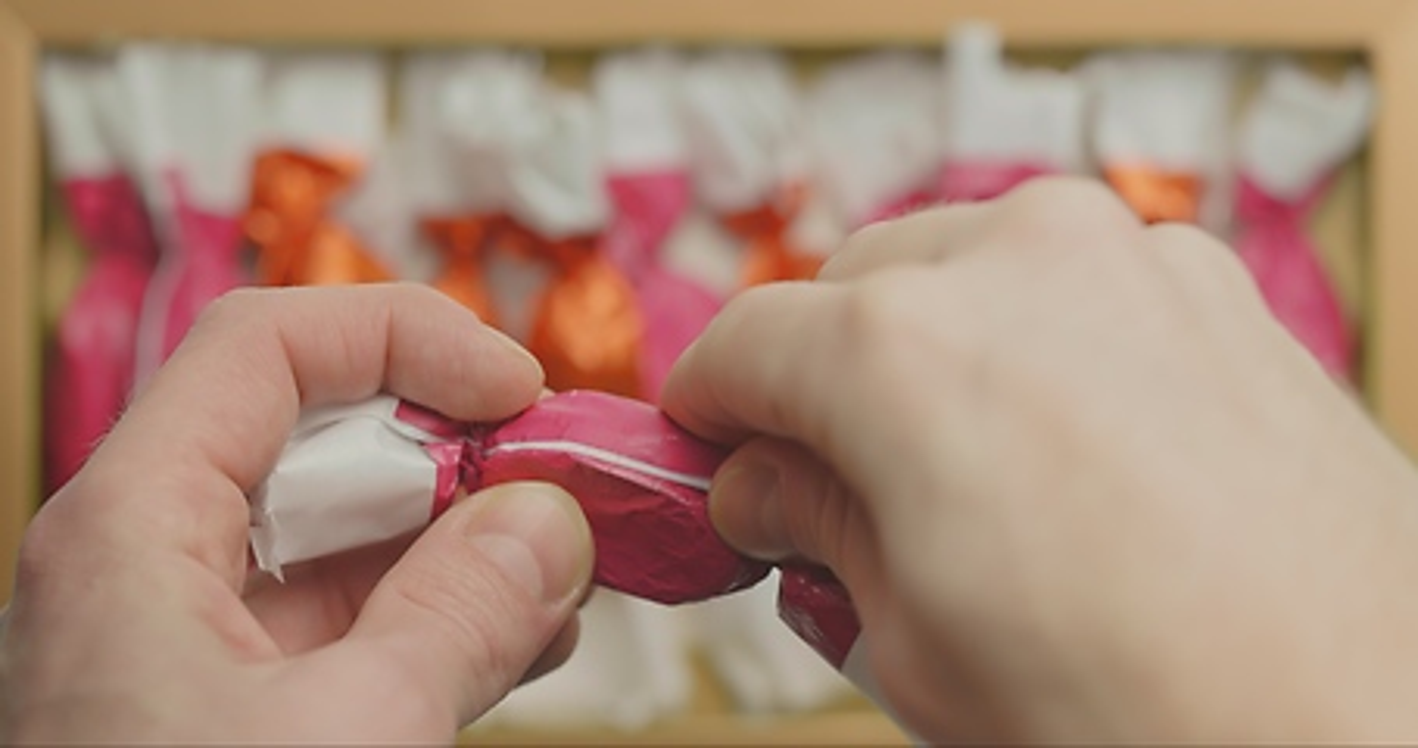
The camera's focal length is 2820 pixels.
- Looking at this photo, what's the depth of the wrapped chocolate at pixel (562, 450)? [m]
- 0.396 m
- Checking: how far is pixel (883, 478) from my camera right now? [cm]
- 32.0 cm
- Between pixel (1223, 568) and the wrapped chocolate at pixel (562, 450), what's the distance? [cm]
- 11.8 cm
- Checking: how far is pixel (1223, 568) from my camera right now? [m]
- 0.307 m
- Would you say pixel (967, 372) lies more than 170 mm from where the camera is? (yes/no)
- yes
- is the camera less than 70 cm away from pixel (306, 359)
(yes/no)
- yes
